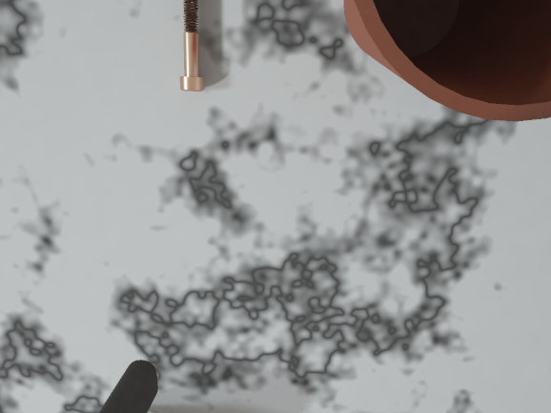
Lining up the fingers on the bolt seen at 191,47 means moving them 0.056 m to the left and 0.073 m up.
In the wrist camera view, aligning the jaws with the surface at 416,385 takes a move of 0.041 m to the right and 0.082 m down.
The Euclidean distance from the gripper fingertips to the surface at 214,13 is 0.151 m.
